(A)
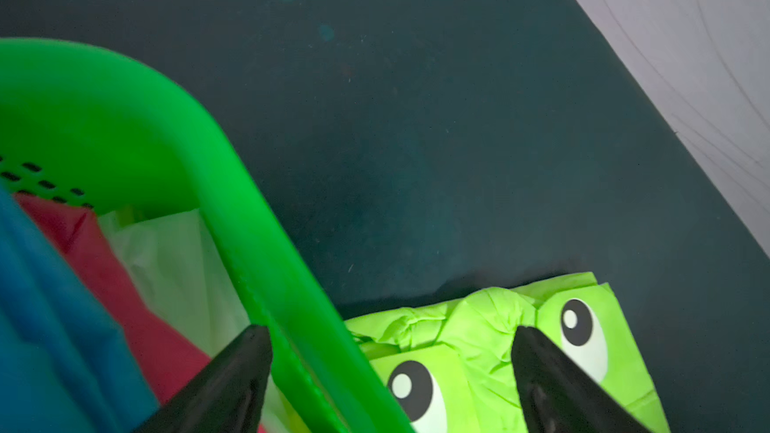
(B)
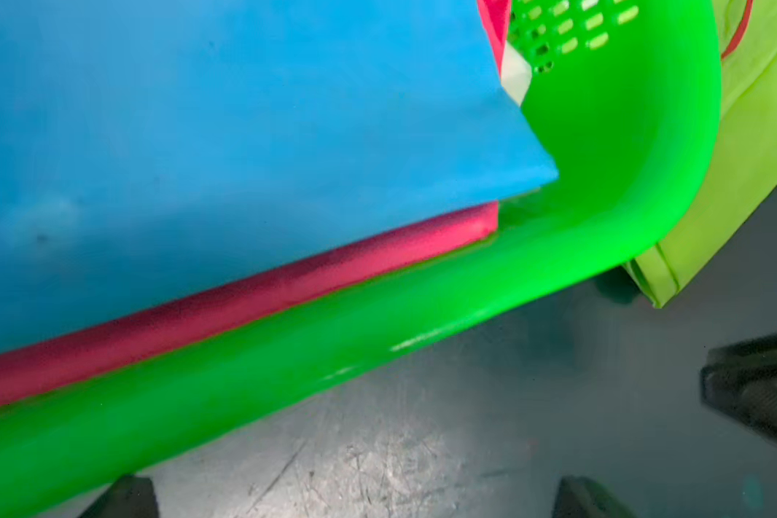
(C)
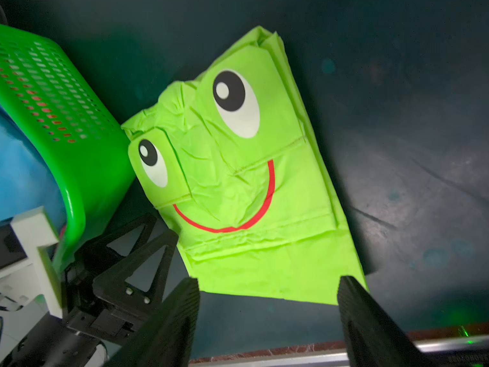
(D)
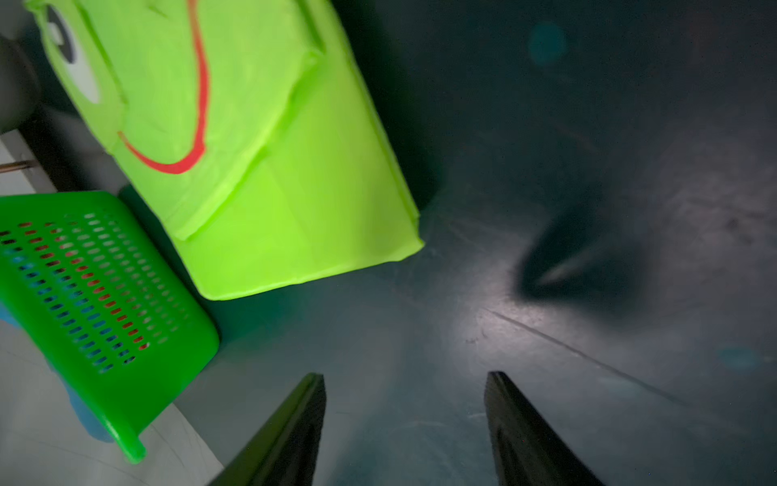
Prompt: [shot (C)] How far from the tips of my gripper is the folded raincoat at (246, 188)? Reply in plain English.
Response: From the end effector fingertips to the folded raincoat at (246, 188) it is 10.7 centimeters.

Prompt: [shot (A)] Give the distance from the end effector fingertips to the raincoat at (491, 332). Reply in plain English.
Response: The separation between the fingertips and the raincoat at (491, 332) measures 12.3 centimeters.

